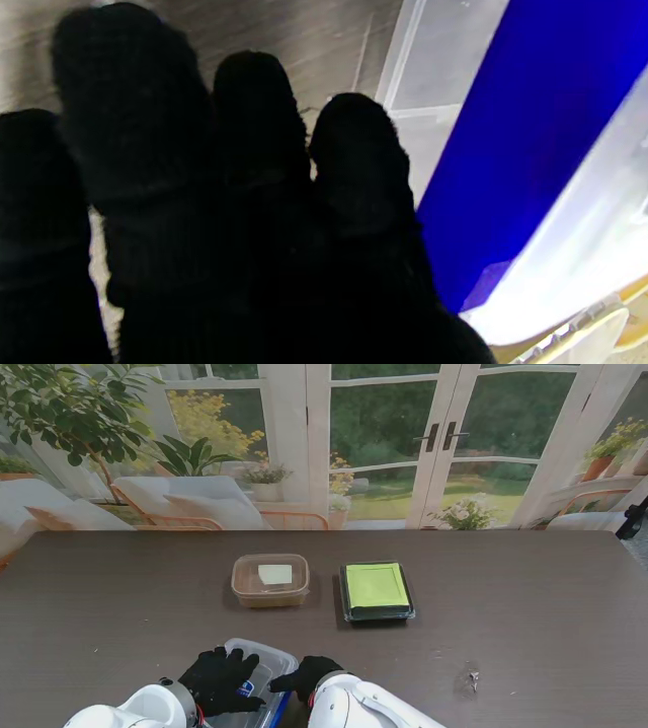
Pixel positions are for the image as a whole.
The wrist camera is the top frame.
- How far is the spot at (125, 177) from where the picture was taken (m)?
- Its depth is about 0.073 meters.
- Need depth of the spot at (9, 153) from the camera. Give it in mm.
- The spot at (9, 153) sits about 91 millimeters away.
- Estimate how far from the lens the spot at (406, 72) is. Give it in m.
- 0.166 meters from the camera.
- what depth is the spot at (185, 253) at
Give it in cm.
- Roughly 7.9 centimeters.
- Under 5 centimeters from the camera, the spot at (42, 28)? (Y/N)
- N.
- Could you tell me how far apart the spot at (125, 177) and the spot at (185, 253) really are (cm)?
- That's roughly 1.5 centimeters.
